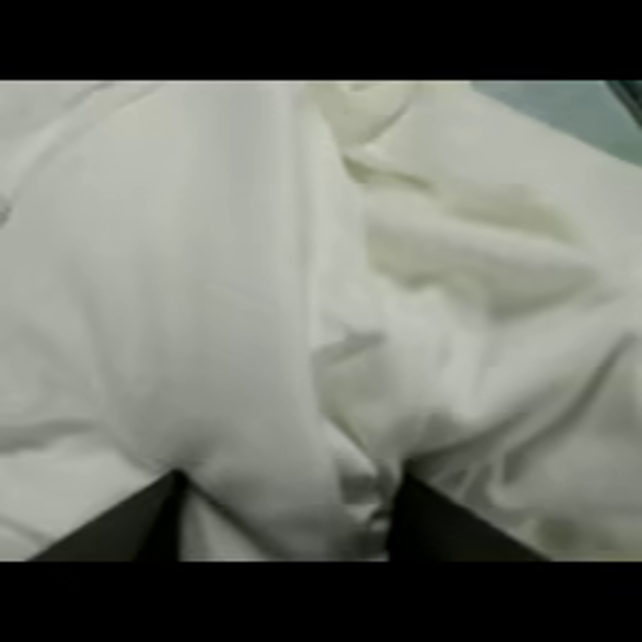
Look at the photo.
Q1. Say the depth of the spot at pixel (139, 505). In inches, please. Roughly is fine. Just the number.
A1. 7

